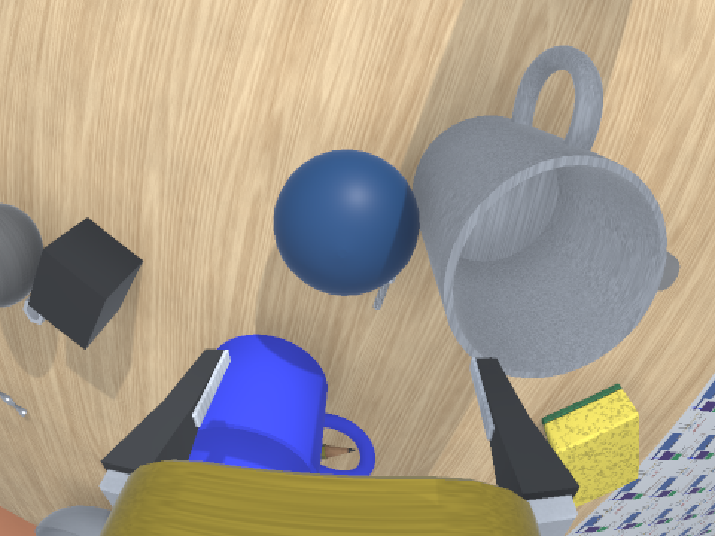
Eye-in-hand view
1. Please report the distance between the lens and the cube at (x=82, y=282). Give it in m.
0.19 m.
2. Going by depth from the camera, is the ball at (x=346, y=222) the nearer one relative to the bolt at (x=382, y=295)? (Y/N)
Y.
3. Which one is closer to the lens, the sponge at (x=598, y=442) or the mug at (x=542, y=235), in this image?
The mug.
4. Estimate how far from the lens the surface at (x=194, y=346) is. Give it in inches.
11 in.
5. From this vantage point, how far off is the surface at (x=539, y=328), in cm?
17 cm.
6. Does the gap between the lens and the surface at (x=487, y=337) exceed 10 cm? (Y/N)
Y.
